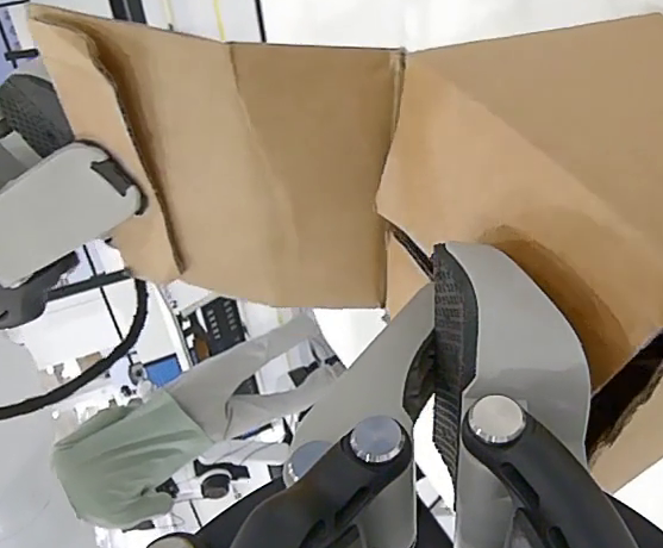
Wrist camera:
distance from camera to the spot at pixel [586, 508]: 6.5 centimeters.
distance from camera to the spot at pixel [254, 72]: 13.2 centimeters.
distance from camera to the half-folded carton at [662, 172]: 9.4 centimeters.
distance from camera to the spot at pixel [571, 383]: 8.2 centimeters.
distance from camera to the spot at pixel [594, 540]: 6.1 centimeters.
distance from camera to the spot at pixel [329, 267]: 16.4 centimeters.
